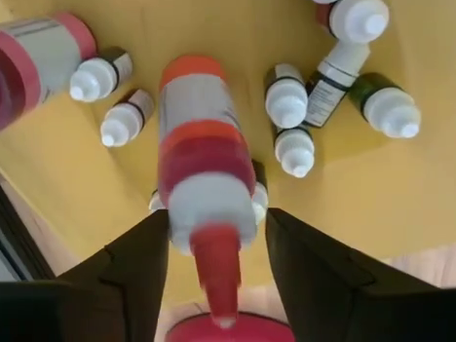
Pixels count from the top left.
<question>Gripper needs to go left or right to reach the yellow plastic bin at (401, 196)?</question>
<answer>right</answer>
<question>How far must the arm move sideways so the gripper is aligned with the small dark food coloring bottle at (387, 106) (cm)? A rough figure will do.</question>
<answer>7 cm to the right</answer>
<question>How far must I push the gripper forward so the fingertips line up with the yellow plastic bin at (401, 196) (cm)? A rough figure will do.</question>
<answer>7 cm</answer>
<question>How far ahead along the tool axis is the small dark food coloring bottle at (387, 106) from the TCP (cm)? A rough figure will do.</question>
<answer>3 cm</answer>
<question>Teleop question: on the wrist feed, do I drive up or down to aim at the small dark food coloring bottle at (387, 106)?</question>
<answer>up</answer>
